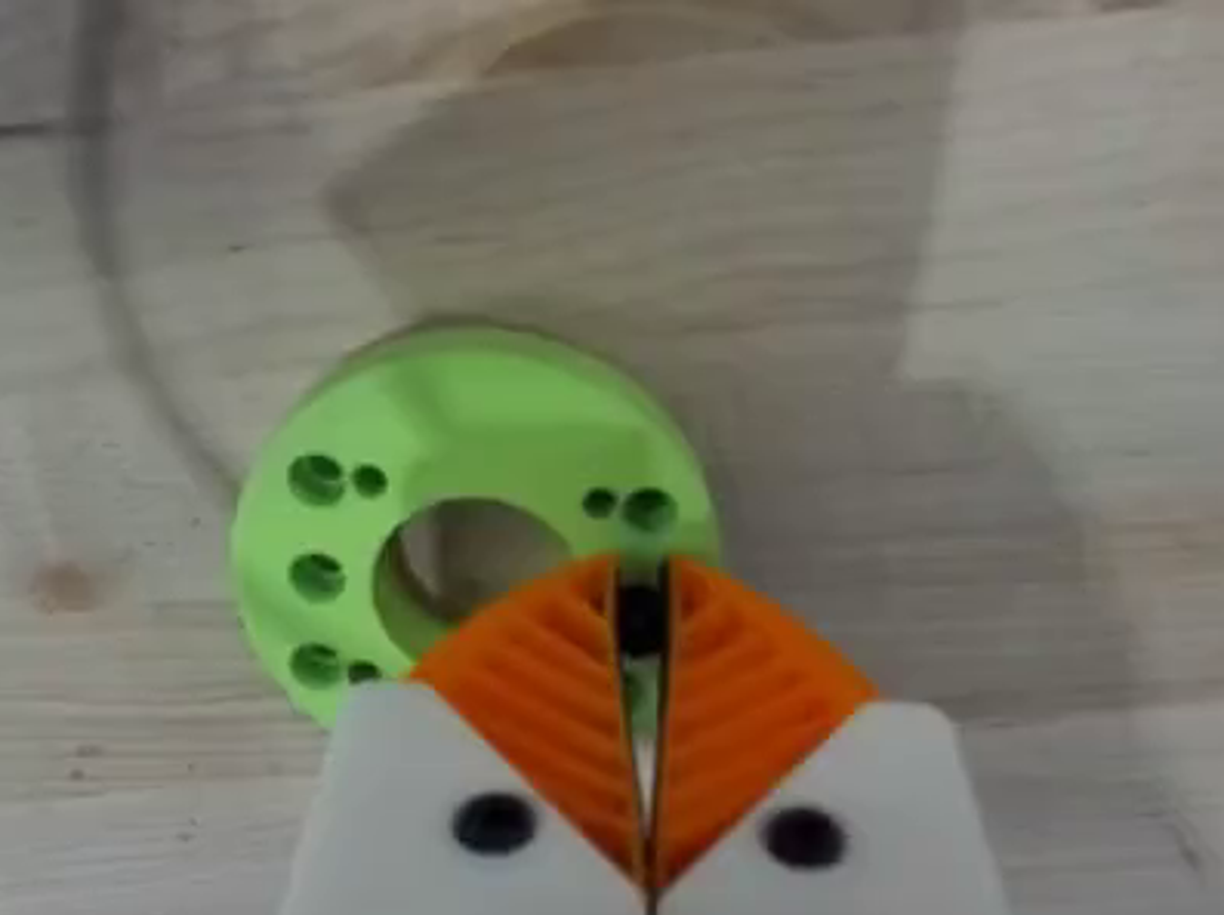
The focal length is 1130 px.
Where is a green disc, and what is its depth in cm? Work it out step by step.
Location: (467, 414)
Opposite edges: (235, 583), (658, 403)
Span in pixels = √((658 - 235)² + (583 - 403)²) = 460 px
Physical span ≈ 8.5 cm
Depth = focal length × physical span / span in pixels = 1130 × 8.5 / 460 = 20.9 cm
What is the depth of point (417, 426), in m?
0.20
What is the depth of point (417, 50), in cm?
18.1
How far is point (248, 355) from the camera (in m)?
0.20
